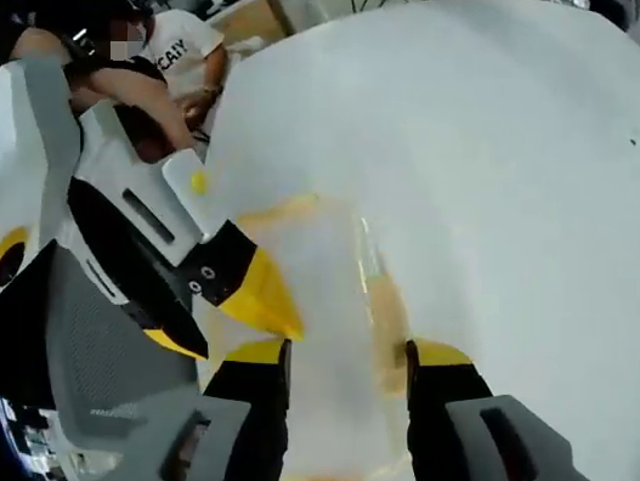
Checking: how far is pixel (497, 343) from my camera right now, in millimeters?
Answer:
About 147mm.
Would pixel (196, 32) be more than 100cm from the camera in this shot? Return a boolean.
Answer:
False
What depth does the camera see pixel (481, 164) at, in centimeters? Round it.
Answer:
About 20cm.
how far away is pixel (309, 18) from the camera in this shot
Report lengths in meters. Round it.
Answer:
About 1.55m.
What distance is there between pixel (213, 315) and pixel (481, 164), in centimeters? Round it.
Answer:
About 31cm.
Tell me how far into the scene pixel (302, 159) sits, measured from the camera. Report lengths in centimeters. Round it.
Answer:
About 27cm.
